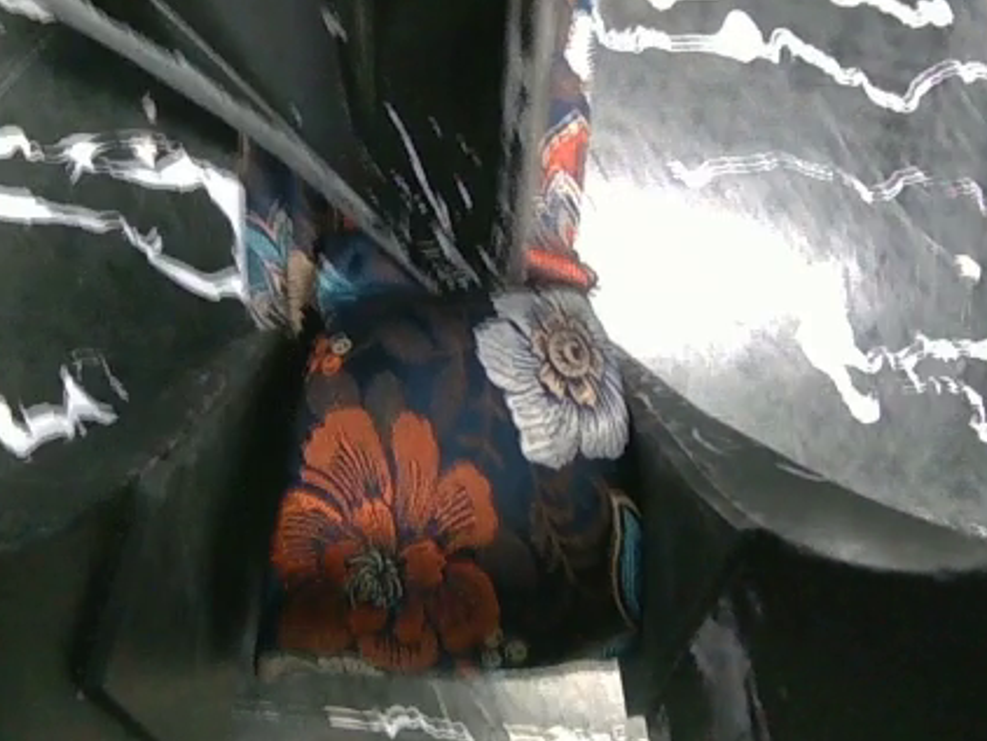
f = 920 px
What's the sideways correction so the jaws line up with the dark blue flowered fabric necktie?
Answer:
With respect to the gripper tips, the lateral displacement of the dark blue flowered fabric necktie is 0.4cm right.
